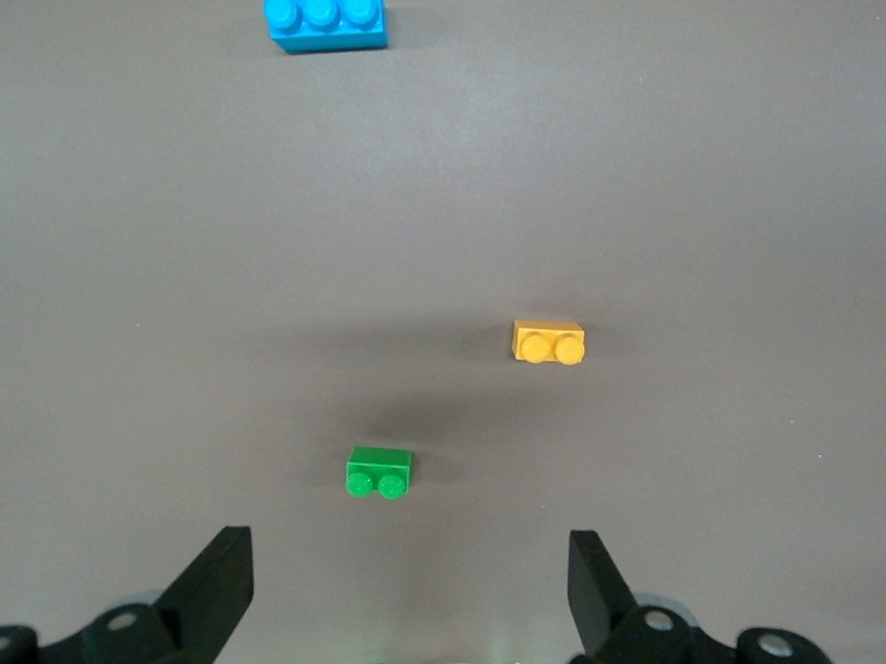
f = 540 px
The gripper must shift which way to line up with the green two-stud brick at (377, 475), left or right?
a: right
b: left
b

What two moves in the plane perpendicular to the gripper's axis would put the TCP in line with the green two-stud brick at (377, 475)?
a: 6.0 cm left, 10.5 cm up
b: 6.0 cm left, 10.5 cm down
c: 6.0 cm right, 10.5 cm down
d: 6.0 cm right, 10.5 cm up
b

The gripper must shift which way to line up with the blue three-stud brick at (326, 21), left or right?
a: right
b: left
b

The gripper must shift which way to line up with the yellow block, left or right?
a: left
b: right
b

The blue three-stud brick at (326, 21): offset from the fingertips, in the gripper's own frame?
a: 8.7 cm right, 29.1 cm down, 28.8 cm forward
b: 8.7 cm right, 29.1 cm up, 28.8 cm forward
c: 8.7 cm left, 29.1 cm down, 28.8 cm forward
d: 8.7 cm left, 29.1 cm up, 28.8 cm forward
d

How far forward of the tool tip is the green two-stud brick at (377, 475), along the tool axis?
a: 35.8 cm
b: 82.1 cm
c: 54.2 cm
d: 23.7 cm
a

